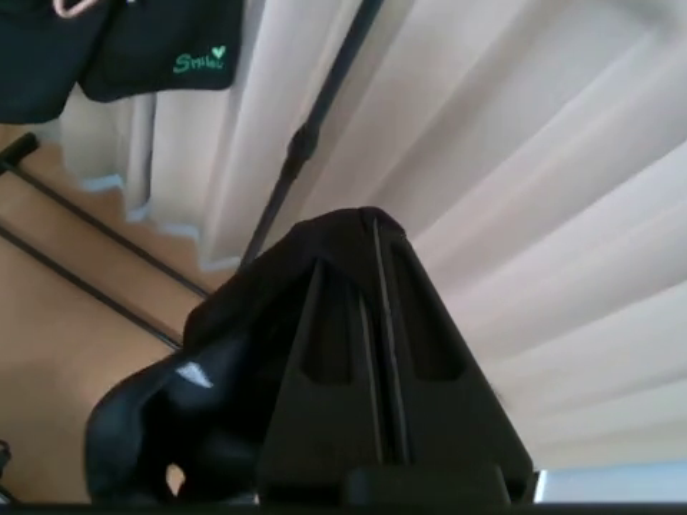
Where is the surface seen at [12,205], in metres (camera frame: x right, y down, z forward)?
(-0.922, -0.145, 1.257)

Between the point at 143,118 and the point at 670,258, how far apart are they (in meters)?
1.019

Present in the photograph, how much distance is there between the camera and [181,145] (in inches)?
41.39

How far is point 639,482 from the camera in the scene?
1.102 metres

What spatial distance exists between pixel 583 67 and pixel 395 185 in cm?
40.6

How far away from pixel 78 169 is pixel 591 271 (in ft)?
4.355

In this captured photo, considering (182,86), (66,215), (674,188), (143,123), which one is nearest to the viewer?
(674,188)

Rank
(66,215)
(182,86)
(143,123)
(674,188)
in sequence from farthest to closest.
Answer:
(66,215)
(143,123)
(182,86)
(674,188)

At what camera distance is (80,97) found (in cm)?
108.2

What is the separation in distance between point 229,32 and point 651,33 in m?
0.583

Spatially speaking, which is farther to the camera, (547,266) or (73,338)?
(73,338)

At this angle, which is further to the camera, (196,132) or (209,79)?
(196,132)

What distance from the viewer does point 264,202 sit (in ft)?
3.758

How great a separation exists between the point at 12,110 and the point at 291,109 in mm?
451

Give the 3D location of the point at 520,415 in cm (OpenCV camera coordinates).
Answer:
(47.5, 42.6, 125.8)

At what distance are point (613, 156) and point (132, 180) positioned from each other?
108.6 cm

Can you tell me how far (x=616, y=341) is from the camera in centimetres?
90.1

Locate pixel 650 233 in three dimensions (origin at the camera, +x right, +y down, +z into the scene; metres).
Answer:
(0.465, -0.036, 0.713)

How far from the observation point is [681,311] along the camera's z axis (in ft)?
2.547

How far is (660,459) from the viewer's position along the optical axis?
1.071 m

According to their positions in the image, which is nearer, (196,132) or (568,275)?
(568,275)

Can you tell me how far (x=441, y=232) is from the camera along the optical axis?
3.030ft

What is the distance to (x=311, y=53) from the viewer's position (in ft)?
2.524
